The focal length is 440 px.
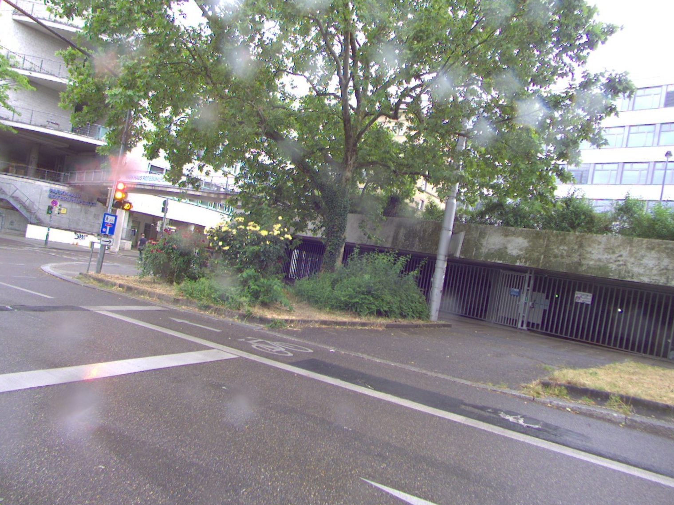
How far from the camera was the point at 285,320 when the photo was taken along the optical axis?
9793mm

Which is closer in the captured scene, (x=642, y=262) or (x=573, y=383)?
(x=573, y=383)

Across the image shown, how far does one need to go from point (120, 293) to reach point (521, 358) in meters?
10.3

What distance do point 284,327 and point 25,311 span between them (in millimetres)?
4763

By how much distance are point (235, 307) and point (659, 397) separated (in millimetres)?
8107

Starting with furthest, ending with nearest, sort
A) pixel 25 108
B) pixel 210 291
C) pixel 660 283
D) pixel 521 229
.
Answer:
pixel 25 108
pixel 521 229
pixel 660 283
pixel 210 291

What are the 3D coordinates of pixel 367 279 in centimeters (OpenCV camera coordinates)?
(85, 74, 1226)

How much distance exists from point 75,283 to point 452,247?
11780mm

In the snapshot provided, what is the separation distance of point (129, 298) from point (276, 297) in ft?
12.5

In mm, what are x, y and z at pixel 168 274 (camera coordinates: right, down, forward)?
(-5211, 653, 13472)

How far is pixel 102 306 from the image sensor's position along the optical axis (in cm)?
926

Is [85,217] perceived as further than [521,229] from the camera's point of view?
Yes

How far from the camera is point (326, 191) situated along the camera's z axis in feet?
53.5

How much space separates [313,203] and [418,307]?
7593mm

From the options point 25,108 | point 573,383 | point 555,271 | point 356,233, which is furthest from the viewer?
point 25,108

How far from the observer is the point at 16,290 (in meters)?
9.80

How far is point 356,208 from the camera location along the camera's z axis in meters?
21.1

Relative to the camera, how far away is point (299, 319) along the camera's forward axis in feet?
32.9

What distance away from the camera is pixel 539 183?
1250cm

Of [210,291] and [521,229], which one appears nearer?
[210,291]

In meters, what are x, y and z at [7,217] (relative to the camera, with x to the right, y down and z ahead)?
(-27.95, -2.89, 36.95)

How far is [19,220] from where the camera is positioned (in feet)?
121

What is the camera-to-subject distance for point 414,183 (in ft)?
66.4
